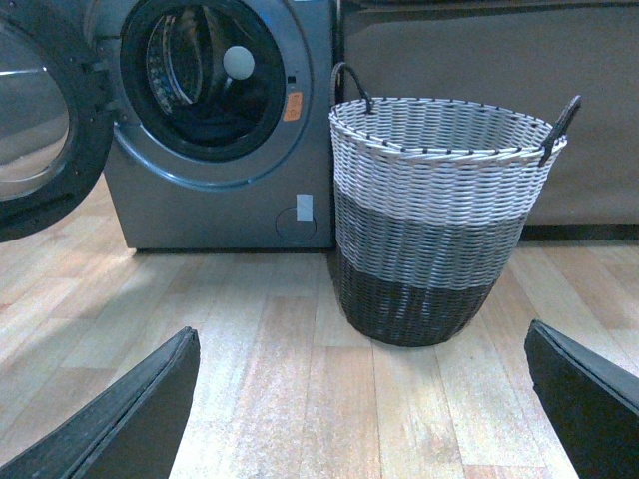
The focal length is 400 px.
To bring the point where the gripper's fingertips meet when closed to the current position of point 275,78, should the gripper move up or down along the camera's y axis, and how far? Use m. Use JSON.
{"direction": "up", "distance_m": 0.386}

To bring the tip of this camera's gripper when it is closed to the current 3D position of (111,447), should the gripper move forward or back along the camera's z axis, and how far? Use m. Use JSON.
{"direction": "back", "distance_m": 0.033}

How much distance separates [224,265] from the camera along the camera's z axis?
1.092 m

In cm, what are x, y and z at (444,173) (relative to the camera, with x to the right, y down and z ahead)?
(19.3, -11.0, 61.3)

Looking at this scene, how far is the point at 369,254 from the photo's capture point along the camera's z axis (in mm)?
754

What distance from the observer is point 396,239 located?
70.2cm

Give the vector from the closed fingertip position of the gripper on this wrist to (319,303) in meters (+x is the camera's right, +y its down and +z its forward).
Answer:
(-0.010, 0.119, 0.846)

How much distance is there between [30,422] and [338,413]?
1.750 feet

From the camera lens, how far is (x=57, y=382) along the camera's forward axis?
75.8cm

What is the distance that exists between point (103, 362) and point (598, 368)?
35.50 inches

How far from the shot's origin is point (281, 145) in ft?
3.086

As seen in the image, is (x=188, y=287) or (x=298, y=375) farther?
(x=188, y=287)

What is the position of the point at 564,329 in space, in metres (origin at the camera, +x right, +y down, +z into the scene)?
(0.532, 0.186, 0.857)

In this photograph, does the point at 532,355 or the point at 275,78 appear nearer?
the point at 532,355

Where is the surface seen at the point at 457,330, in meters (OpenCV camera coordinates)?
(0.286, 0.180, 0.824)

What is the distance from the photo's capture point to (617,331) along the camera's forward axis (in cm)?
83.7

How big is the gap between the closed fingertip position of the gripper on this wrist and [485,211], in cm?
60.6

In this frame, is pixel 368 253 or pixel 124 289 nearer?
pixel 368 253

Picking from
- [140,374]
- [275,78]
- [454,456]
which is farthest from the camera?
[275,78]

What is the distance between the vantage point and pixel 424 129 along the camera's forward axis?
2.968 feet

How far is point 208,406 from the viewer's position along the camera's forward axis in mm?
702

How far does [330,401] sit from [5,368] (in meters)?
0.656

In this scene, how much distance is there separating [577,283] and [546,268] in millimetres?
81

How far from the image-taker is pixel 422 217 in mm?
663

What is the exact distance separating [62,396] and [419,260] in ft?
2.303

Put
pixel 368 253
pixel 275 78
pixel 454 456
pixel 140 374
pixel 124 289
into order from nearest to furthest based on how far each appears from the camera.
pixel 140 374
pixel 454 456
pixel 368 253
pixel 275 78
pixel 124 289

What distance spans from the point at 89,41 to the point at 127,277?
1.849ft
